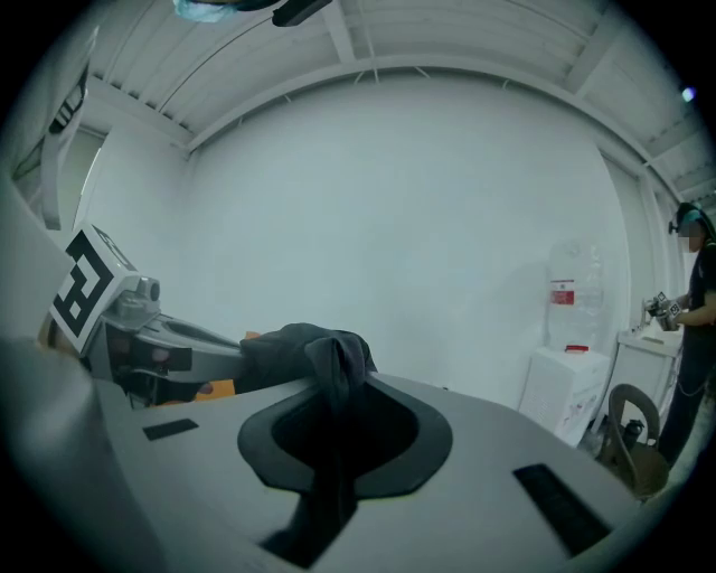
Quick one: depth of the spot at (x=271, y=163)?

0.990 metres.

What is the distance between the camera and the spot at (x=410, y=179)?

0.781 metres.

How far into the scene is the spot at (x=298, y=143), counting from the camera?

0.946 metres.

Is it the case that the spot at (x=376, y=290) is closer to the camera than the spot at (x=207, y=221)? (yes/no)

Yes.

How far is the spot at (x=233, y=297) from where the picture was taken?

1.000 metres.

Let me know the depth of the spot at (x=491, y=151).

0.674 metres.

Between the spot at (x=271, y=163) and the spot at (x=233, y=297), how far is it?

0.976 metres.

